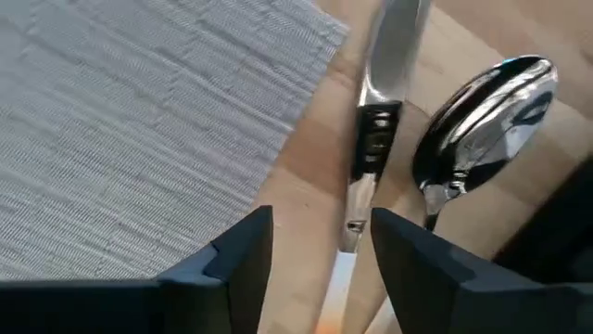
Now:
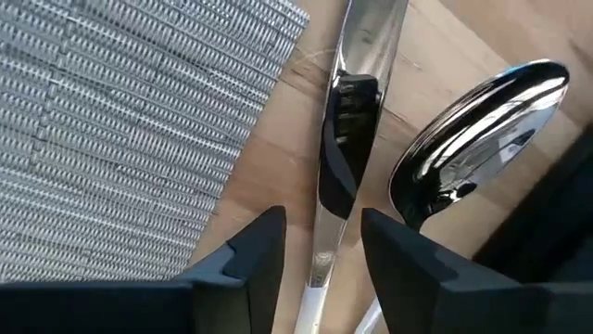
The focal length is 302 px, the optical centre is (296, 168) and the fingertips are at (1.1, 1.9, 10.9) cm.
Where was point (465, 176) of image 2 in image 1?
[477, 158]
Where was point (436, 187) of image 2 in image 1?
[452, 167]
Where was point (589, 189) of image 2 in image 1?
out of view
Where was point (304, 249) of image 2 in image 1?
[338, 215]
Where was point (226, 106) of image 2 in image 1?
[285, 90]
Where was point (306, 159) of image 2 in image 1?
[344, 138]
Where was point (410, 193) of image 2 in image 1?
[430, 171]
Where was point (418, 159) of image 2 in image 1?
[432, 140]
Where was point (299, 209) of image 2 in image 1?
[335, 180]
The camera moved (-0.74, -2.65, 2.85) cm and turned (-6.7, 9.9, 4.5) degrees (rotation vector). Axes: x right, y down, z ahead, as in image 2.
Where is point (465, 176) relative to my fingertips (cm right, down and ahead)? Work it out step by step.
Match in image 1: (477, 158)
Lens distortion: small
Without the rotation = (477, 158) rotated by (6.7, -9.9, -4.5) degrees = (411, 113)
Shift in y = 113 - 176 = -63 px
Pixels from centre = 113 - 168 = -55 px
Depth = (focal length * move down - pixels from centre * move ahead) / shift = (302 * (-2.65) - (-55) * 2.85) / (-63) = (-800.3 - (-156.75)) / (-63) = -643.55 / (-63) = 10.2 cm
Right of the camera = (x - centre x) * depth / focal length = (465 - 296) * 10.2 / 302 = 5.7 cm
Down from the camera = (y - centre y) * depth / focal length = (176 - 168) * 10.2 / 302 = 0.3 cm
Offset = (right, down, depth) - fingertips = (5.7, 0.3, 10.2) - (1.1, 1.9, 10.9) = (4.6, -1.6, -0.7) cm
Between the fingers? maybe
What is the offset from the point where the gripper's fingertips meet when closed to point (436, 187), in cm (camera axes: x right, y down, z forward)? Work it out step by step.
Match in image 1: (452, 167)
Lens distortion: small
Without the rotation = (452, 167) rotated by (6.7, -9.9, -4.5) degrees = (390, 123)
Shift in y = 123 - 187 = -64 px
Pixels from centre = 123 - 168 = -45 px
Depth = (focal length * move down - pixels from centre * move ahead) / shift = (302 * (-2.65) - (-45) * 2.85) / (-64) = (-800.3 - (-128.25)) / (-64) = -672.05 / (-64) = 10.5 cm
Right of the camera = (x - centre x) * depth / focal length = (436 - 296) * 10.5 / 302 = 4.9 cm
Down from the camera = (y - centre y) * depth / focal length = (187 - 168) * 10.5 / 302 = 0.7 cm
Offset = (right, down, depth) - fingertips = (4.9, 0.7, 10.5) - (1.1, 1.9, 10.9) = (3.8, -1.2, -0.4) cm
Between the fingers? maybe
